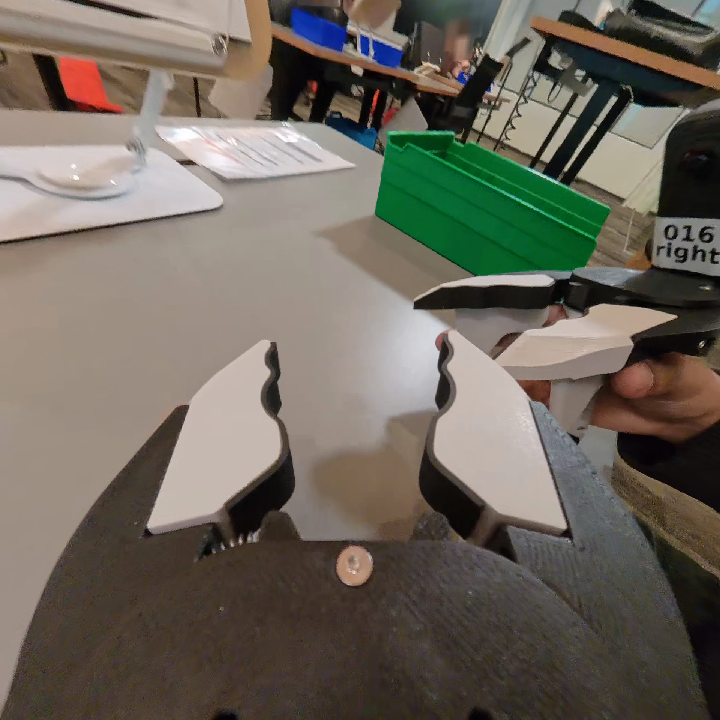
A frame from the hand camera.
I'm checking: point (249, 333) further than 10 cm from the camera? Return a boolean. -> true
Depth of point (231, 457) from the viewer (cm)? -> Its depth is about 7.3 cm.
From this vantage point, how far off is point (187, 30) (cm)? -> I'd estimate 23.3 cm.
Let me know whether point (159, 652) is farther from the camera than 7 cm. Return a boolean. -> false
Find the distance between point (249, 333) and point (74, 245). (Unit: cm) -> I get 16.9 cm.
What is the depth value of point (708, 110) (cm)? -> Estimated at 13.9 cm.
